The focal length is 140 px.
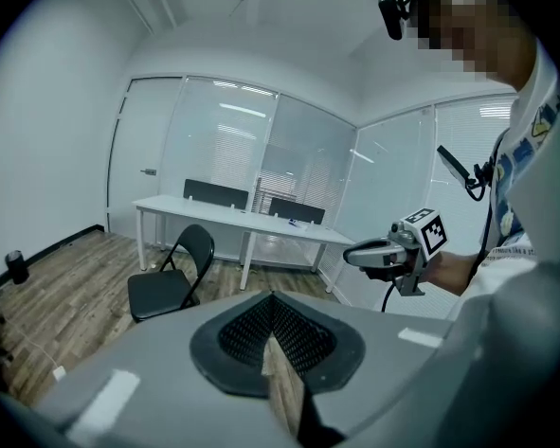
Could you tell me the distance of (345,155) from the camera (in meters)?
1.911

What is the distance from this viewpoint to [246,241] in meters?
1.886

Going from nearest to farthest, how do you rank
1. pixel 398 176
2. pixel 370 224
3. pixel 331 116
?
pixel 398 176 → pixel 370 224 → pixel 331 116

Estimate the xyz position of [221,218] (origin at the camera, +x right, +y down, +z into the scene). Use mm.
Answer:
(-535, -52, 1235)

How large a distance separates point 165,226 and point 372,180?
2698 millimetres

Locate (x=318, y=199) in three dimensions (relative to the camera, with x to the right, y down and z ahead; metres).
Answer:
(0.552, -0.349, 1.980)

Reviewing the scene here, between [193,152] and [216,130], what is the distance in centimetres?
38.3

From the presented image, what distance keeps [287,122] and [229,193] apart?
117.8 cm

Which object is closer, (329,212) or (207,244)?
(207,244)

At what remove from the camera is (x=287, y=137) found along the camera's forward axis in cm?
166.0

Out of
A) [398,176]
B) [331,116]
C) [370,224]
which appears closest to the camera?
[398,176]

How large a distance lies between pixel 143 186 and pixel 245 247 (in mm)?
1633

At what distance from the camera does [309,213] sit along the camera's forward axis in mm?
1976

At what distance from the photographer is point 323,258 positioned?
7.202 ft

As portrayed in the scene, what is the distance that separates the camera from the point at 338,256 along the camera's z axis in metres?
1.877

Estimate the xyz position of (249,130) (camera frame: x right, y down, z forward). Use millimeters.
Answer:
(-357, -1151, 1532)

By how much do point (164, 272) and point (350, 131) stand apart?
2762 millimetres

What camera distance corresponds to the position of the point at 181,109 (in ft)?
4.084

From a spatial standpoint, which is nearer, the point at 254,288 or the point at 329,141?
the point at 254,288

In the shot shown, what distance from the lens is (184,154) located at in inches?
55.88

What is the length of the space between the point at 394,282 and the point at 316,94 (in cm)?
236.7

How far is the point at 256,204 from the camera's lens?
1.786 meters

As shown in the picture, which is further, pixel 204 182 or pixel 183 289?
pixel 204 182
